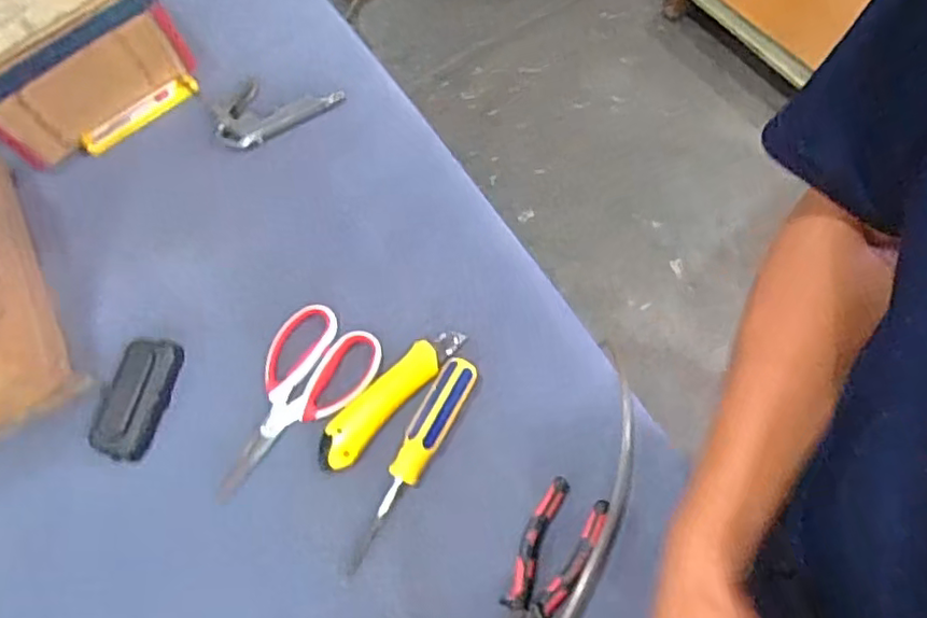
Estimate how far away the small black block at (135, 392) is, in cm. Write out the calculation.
Edges: (163, 339), (108, 458)
Physical span parallel to the image plane ≈ 11.9 cm
Span in the image = sqrt((163 - 108)^2 + (458 - 339)^2) = 131 px
Focal length ≈ 670 px
Depth = focal length * physical span / span in the image = 670 * 11.9 / 131 = 60.9 cm
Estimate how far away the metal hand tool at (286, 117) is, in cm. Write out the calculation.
Edges: (225, 146), (339, 90)
Physical span parallel to the image plane ≈ 13.9 cm
Span in the image = sqrt((339 - 225)^2 + (146 - 90)^2) = 127 px
Depth = focal length * physical span / span in the image = 670 * 13.9 / 127 = 73.3 cm
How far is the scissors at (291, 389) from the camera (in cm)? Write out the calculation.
Edges: (220, 494), (378, 338)
Physical span parallel to the image plane ≈ 19.5 cm
Span in the image = sqrt((378 - 220)^2 + (494 - 338)^2) = 222 px
Depth = focal length * physical span / span in the image = 670 * 19.5 / 222 = 58.9 cm
